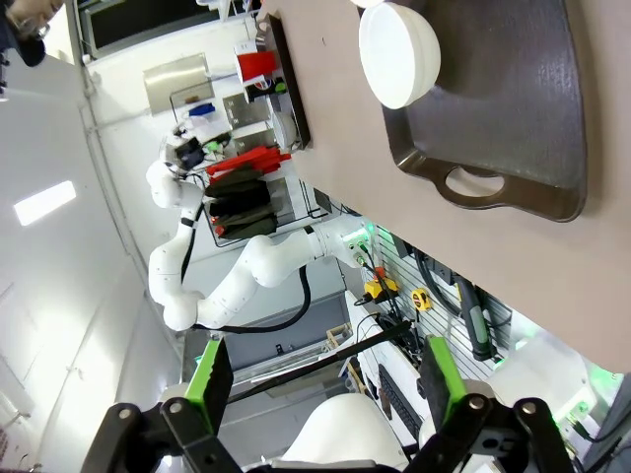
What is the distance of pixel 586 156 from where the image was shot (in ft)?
0.641

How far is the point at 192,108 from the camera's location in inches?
140.64

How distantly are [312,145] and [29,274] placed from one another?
6.813 ft

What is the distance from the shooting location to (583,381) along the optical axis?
14.93 inches

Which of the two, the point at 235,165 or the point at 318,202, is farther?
the point at 318,202

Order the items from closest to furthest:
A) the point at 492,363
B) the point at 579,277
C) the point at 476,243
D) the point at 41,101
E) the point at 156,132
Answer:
the point at 579,277
the point at 476,243
the point at 492,363
the point at 41,101
the point at 156,132

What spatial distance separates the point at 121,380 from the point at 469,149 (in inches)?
126.01

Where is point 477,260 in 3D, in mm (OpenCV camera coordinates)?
(183, 19, 390)

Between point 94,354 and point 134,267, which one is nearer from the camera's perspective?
point 94,354

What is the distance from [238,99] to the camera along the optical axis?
368.4 centimetres

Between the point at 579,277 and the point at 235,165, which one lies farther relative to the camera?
the point at 235,165

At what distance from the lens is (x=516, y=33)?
21.4cm

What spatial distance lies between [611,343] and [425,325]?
0.738m

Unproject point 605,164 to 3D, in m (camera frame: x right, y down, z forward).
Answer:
(0.195, -0.055, 0.185)

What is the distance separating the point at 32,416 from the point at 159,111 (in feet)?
10.551

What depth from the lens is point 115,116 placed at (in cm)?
332.3

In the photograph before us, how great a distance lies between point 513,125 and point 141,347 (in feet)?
12.381

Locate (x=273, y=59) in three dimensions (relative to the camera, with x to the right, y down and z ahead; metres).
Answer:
(-0.134, -0.528, 0.925)

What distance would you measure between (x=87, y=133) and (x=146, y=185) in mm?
933

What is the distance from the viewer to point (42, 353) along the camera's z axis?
1.669m

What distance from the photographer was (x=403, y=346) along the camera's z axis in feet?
3.508

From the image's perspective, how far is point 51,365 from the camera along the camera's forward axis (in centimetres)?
172.3

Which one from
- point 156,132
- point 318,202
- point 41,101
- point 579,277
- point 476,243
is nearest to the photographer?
point 579,277
